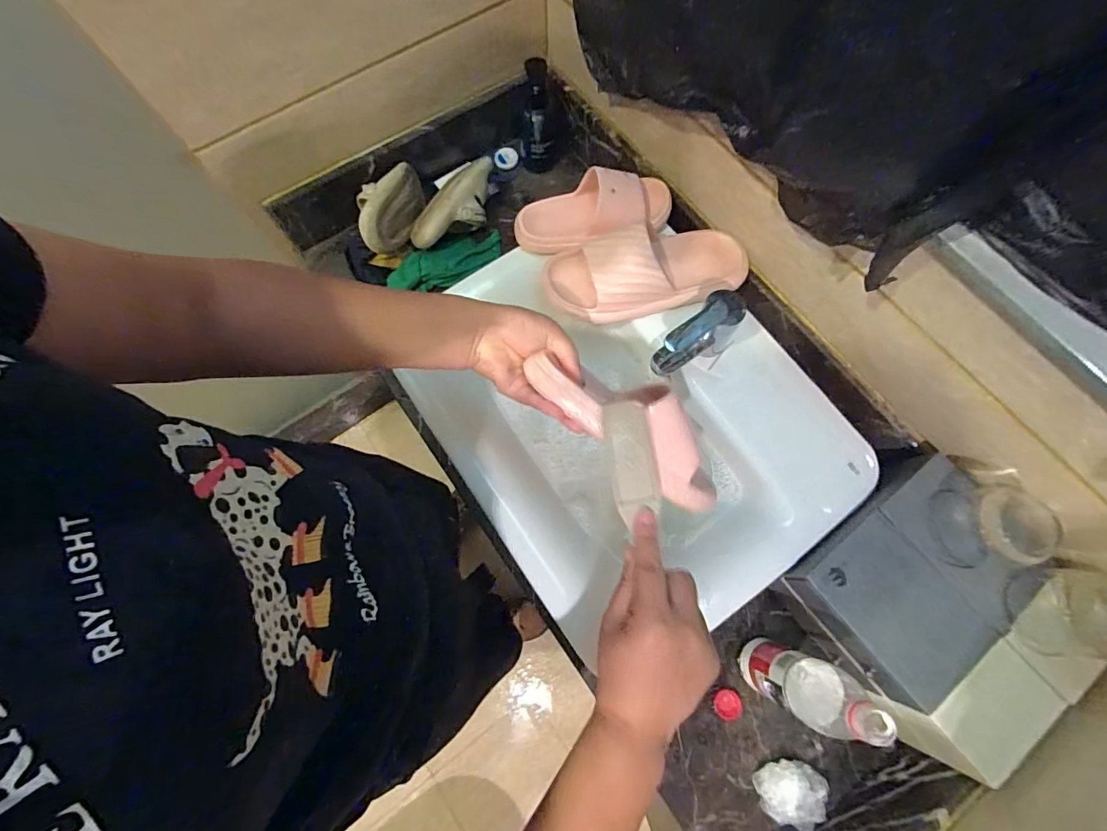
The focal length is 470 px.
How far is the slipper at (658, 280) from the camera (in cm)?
60.9
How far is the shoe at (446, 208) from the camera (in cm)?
72.6
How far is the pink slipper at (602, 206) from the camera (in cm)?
63.1
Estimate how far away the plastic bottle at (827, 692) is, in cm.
49.7
